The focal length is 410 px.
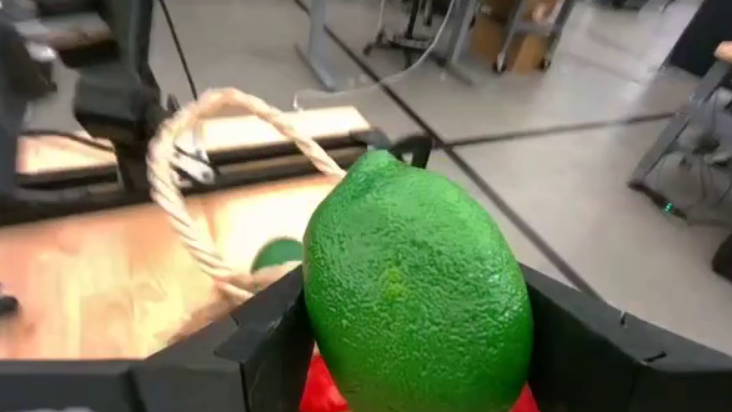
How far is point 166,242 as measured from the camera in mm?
481

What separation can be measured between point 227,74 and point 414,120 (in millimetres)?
1178

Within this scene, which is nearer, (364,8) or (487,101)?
(487,101)

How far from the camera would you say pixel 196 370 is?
0.046m

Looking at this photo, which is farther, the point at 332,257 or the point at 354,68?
the point at 354,68

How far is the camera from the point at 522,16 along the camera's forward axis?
297.4cm

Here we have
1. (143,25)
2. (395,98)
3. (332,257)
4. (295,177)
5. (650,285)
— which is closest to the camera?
(332,257)

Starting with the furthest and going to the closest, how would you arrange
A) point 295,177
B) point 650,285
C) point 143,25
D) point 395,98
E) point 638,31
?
point 638,31 → point 395,98 → point 650,285 → point 295,177 → point 143,25

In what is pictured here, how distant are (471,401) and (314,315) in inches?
1.37

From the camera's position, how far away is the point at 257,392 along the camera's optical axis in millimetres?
64

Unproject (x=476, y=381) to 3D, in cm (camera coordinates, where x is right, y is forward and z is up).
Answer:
(2.0, 7.4, -3.2)

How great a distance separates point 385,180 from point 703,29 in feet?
16.192

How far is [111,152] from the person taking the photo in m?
0.566

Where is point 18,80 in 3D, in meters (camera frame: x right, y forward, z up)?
(-0.171, 0.198, 0.062)

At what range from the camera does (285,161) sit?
0.614 m

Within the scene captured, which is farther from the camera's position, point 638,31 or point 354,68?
point 638,31

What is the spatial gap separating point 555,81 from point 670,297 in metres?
2.194

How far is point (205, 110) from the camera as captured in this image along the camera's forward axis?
9.50 inches

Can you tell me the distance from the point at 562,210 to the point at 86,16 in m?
2.174

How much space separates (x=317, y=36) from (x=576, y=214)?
1915mm

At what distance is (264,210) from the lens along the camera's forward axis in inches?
21.61

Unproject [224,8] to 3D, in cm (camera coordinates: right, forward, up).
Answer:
(-115.3, 328.7, 161.0)

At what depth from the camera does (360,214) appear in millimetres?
85
